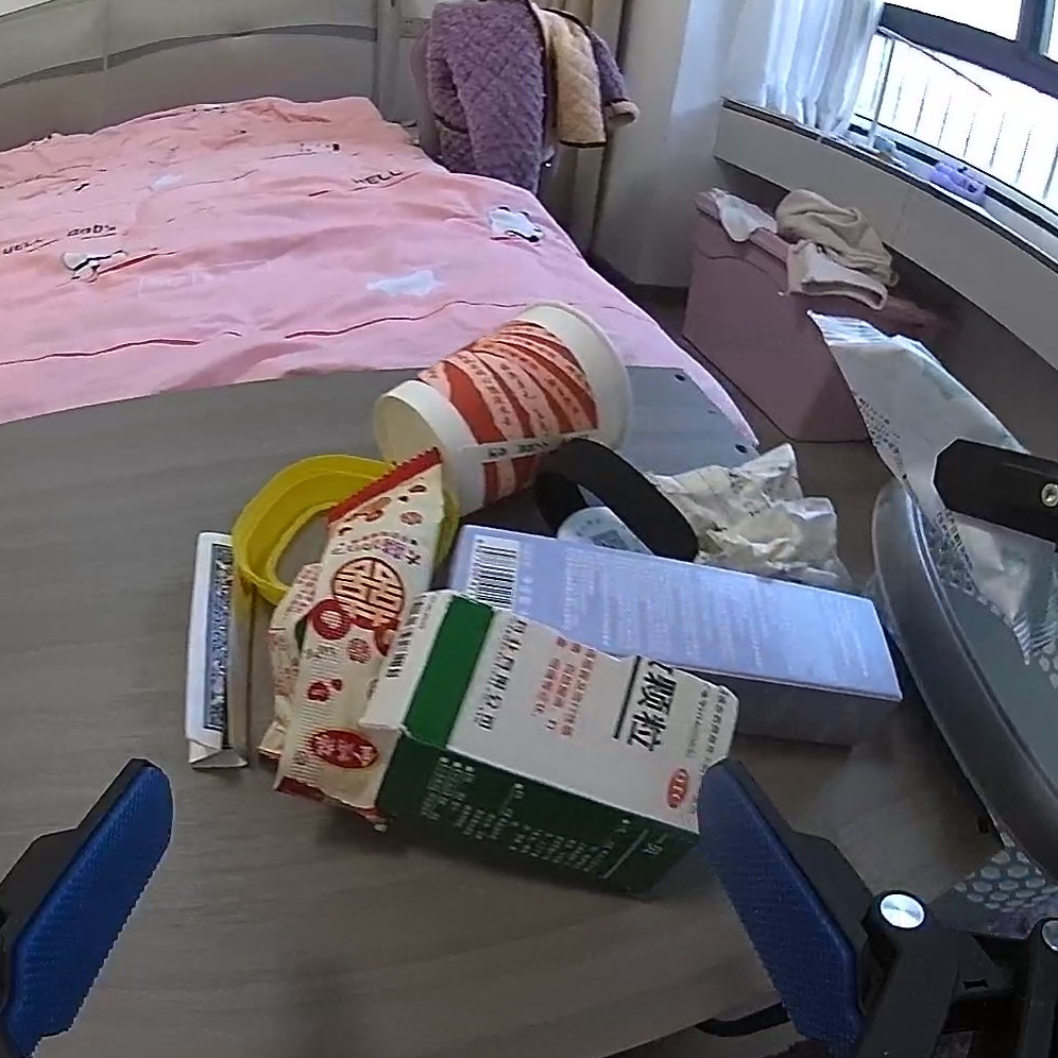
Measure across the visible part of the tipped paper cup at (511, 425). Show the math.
True span ≈ 5.3 cm
Edges: (464, 346), (537, 469)
Apparent span = √((537 − 464)² + (469 − 346)²) = 143 px
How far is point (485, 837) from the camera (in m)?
0.15
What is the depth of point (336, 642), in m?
0.17
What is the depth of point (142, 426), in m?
0.29
